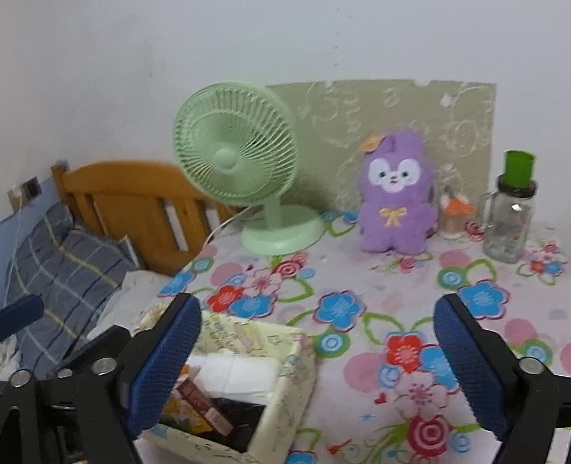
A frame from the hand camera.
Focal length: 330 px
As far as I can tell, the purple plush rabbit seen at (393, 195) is 53 centimetres from the camera.
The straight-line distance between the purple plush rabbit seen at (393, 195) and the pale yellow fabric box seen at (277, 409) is 40 centimetres.
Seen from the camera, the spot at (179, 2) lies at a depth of 60 centimetres.
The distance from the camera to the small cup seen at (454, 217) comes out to 54 centimetres.
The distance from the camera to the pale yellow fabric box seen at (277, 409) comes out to 26 centimetres.
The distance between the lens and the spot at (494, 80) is 45 centimetres.
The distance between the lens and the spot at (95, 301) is 87 centimetres.
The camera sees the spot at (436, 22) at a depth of 44 centimetres.
